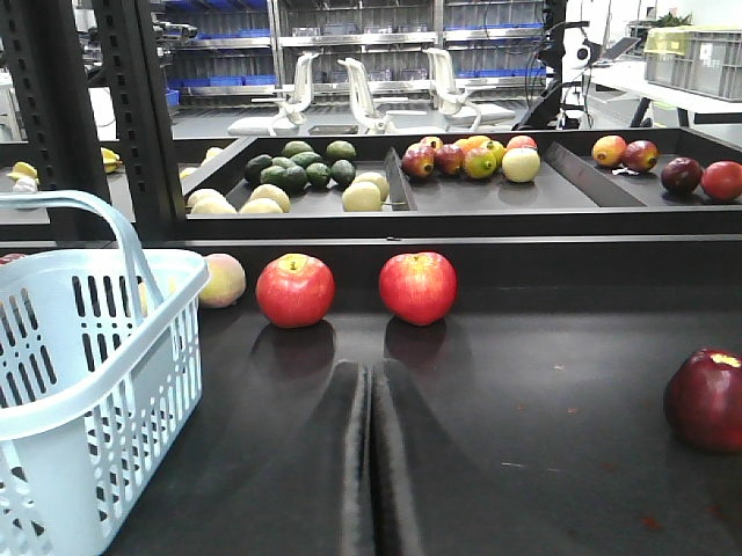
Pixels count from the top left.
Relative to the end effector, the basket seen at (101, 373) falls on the left.
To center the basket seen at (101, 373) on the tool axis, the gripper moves 0.17 meters to the left and 0.13 meters down.
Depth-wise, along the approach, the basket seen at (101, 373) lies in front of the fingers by 0.22 meters.
